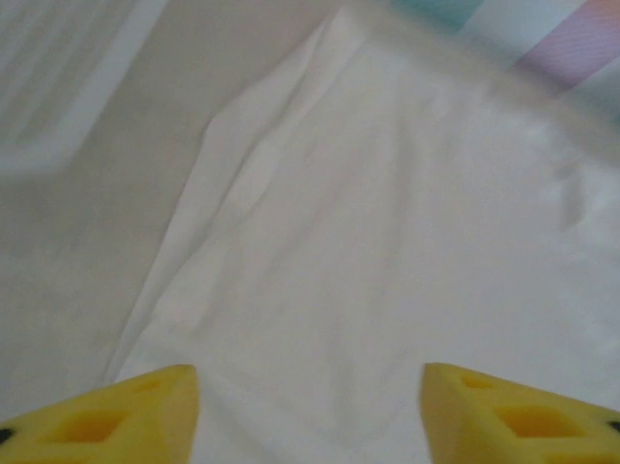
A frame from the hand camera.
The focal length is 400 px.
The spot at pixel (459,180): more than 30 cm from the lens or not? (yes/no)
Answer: Yes
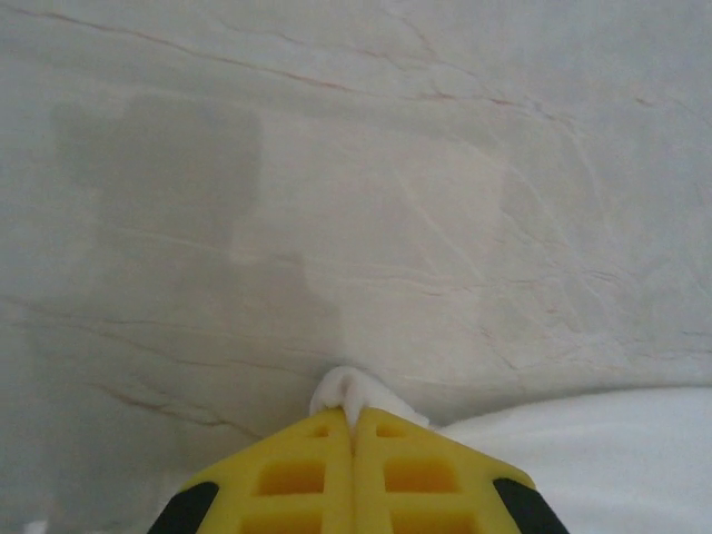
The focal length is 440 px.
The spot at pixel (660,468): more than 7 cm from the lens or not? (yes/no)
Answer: Yes
